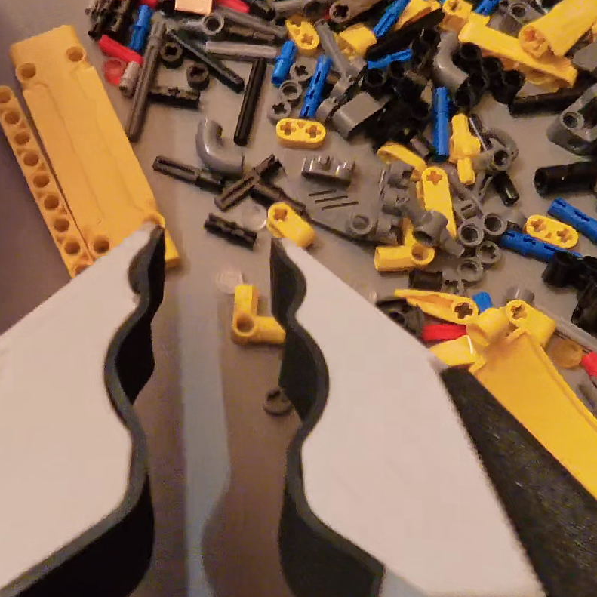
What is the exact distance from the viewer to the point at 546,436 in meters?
0.173

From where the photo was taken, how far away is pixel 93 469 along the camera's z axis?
74mm

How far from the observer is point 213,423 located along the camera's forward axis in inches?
6.59

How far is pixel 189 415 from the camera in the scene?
0.167 meters

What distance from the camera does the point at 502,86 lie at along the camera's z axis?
202 millimetres

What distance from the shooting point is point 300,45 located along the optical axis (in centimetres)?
20.1
